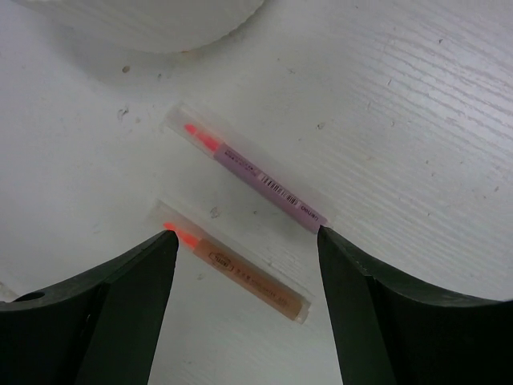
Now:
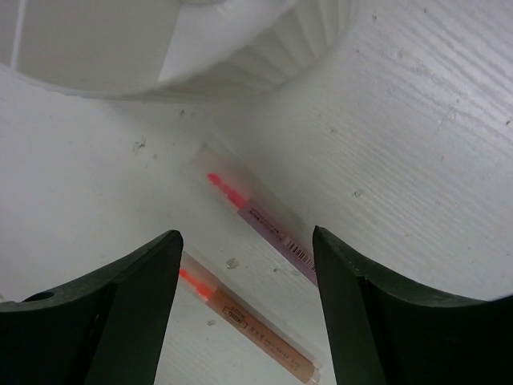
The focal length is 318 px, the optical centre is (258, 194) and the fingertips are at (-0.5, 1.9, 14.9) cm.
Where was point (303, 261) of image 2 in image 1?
[279, 196]
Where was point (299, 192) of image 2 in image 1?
[268, 130]
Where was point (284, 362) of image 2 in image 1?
[272, 301]
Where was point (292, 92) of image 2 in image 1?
[252, 42]
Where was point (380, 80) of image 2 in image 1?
[325, 20]
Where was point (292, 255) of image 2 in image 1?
[268, 188]
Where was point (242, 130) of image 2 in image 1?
[212, 82]
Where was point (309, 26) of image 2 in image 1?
out of view
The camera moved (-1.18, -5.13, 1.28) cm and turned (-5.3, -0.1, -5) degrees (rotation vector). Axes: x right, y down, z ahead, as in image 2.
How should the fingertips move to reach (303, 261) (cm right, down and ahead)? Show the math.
Same point in image 1: (279, 196)
Lens distortion: small
Corrected for the turn = (279, 196) rotated by (5.3, 0.1, 5) degrees = (281, 168)
Shift in y = 168 − 261 = -93 px
Pixels from centre = 168 − 194 = -26 px
Depth = (focal length × move down − pixels from centre × move ahead) ÷ shift = (318 × (-5.13) − (-26) × 1.28) ÷ (-93) = (-1631.34 − (-33.28)) ÷ (-93) = -1598.06 ÷ (-93) = 17.2 cm
Right of the camera = (x − centre x) × depth ÷ focal length = (303 − 258) × 17.2 ÷ 318 = 2.4 cm
Down from the camera = (y − centre y) × depth ÷ focal length = (261 − 194) × 17.2 ÷ 318 = 3.6 cm
From the fingertips = (right, down, depth) − fingertips = (2.4, 3.6, 17.2) − (-0.5, 1.9, 14.9) = (2.9, 1.7, 2.3) cm
Would closing now pinch that exact spot? no
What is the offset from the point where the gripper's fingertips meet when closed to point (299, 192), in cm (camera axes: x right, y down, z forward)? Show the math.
Same point in image 1: (268, 130)
Lens distortion: small
Corrected for the turn = (268, 130) rotated by (5.3, 0.1, 5) degrees = (276, 100)
Shift in y = 100 − 192 = -92 px
Pixels from centre = 100 − 194 = -94 px
Depth = (focal length × move down − pixels from centre × move ahead) ÷ shift = (318 × (-5.13) − (-94) × 1.28) ÷ (-92) = (-1631.34 − (-120.32)) ÷ (-92) = -1511.02 ÷ (-92) = 16.4 cm
Right of the camera = (x − centre x) × depth ÷ focal length = (299 − 258) × 16.4 ÷ 318 = 2.1 cm
Down from the camera = (y − centre y) × depth ÷ focal length = (192 − 194) × 16.4 ÷ 318 = -0.1 cm
From the fingertips = (right, down, depth) − fingertips = (2.1, -0.1, 16.4) − (-0.5, 1.9, 14.9) = (2.6, -2.0, 1.5) cm
Would closing now pinch that exact spot? no
